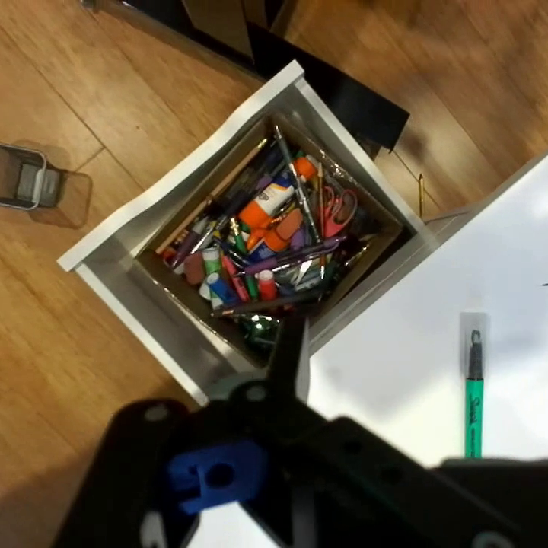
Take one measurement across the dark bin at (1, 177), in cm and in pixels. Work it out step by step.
Actual span ~ 10.4 cm
Edge pixels: (15, 208), (27, 148)
Apparent span = sqrt((27 - 15)**2 + (208 - 148)**2) = 61 px
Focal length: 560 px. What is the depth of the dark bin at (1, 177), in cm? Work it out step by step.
Distance from the camera = focal length * actual span / apparent span = 560 * 10.4 / 61 = 95.5 cm
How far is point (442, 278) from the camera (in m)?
0.347
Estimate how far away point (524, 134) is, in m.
1.113
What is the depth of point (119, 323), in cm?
103.7
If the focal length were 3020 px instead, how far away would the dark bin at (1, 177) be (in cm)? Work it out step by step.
Distance from the camera = focal length * actual span / apparent span = 3020 * 10.4 / 61 = 514.9 cm
